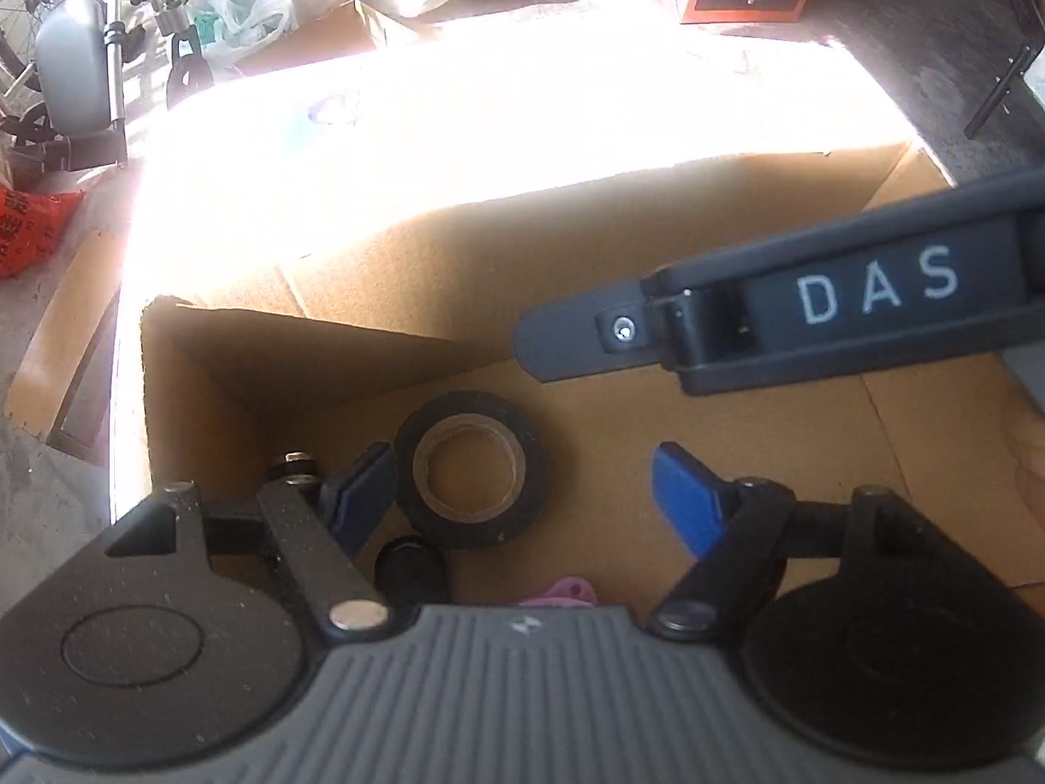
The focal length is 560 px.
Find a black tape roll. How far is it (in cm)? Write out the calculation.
Position in the image: (454, 412)
Edges: (466, 391), (477, 546)
Apparent size = √((477 − 466)² + (546 − 391)²) = 155 px
Actual size ≈ 6.5 cm
Depth = focal length × actual size ÷ apparent size = 560 × 6.5 ÷ 155 = 23.5 cm
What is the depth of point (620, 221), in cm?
19.1
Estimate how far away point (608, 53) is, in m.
0.38
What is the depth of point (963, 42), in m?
1.49
